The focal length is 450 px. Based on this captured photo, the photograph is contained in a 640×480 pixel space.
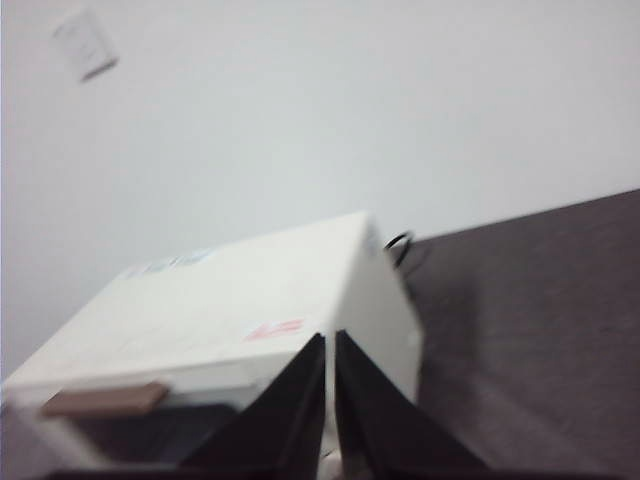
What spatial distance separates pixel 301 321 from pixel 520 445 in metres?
0.239

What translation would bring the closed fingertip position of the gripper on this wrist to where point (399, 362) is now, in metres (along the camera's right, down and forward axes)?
(0.068, 0.090, 0.314)

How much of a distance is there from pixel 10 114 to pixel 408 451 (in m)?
1.018

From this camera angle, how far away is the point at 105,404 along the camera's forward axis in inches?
14.63

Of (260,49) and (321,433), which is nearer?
(321,433)

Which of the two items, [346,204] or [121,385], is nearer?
[121,385]

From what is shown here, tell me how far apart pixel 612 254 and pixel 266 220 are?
0.547 meters

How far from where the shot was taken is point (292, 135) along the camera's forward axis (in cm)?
74.5

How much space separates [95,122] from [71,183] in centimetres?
16.0

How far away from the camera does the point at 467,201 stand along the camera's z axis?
743 mm

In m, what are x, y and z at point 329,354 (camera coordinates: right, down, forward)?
(0.001, 0.080, 0.312)

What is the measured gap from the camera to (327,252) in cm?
41.7

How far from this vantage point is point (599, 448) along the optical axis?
1.227 ft

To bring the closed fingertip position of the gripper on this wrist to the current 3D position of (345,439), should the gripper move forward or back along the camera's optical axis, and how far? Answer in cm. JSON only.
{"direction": "back", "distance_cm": 2.3}

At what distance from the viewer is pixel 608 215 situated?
2.119 feet

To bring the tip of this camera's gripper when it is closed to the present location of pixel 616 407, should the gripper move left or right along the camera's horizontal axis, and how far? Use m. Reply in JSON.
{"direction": "right", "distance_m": 0.254}

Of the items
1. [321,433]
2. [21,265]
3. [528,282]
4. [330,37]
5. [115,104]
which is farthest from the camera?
[21,265]

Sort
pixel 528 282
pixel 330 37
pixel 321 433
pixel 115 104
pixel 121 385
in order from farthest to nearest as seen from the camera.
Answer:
pixel 115 104 > pixel 330 37 > pixel 528 282 > pixel 121 385 > pixel 321 433

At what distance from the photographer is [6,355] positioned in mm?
1288

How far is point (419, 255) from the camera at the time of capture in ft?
2.477

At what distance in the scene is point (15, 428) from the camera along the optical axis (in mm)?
774

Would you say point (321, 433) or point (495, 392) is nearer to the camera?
point (321, 433)

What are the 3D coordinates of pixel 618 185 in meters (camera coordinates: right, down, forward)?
(0.432, -0.079, 0.674)

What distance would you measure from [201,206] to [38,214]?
0.396 meters

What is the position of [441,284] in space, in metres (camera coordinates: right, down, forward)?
(0.165, 0.067, 0.658)

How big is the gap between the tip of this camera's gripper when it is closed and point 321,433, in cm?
2.3

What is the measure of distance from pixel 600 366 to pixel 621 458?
3.94 inches
